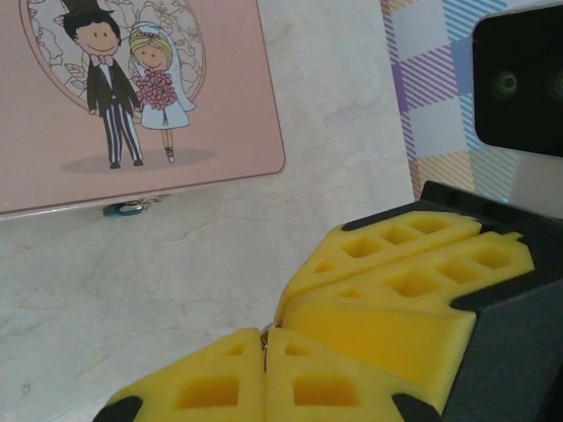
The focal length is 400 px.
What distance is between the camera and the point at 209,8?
0.286 metres

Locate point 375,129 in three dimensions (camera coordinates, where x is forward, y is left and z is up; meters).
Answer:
(0.608, -0.142, 0.124)

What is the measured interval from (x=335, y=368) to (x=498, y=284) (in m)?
0.041

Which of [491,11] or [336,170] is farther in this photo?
[491,11]

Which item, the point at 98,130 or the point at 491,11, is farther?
the point at 491,11

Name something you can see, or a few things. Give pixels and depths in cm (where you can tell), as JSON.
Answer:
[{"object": "pink rectangular tin", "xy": [237, 78], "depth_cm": 30.1}, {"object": "tiny bluish metal padlock", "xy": [128, 208]}, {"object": "pale marbled bench", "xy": [329, 88], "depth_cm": 53.2}, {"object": "thin dark-silvery metal key", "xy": [269, 334], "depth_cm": 8.7}]

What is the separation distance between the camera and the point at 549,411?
4.05 inches

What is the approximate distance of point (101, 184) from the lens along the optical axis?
222 millimetres

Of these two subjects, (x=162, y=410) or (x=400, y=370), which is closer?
(x=162, y=410)

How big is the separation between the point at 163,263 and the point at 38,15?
0.204 metres

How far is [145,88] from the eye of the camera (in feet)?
0.807

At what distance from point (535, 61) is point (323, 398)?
0.106 meters

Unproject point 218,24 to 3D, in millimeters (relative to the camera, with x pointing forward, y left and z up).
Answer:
(292, 47, 139)

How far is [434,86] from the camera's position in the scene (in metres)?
0.684

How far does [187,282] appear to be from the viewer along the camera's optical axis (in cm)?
35.4

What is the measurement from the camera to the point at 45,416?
10.44 inches

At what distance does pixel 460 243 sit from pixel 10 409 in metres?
0.293

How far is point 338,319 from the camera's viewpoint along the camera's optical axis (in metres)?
0.087
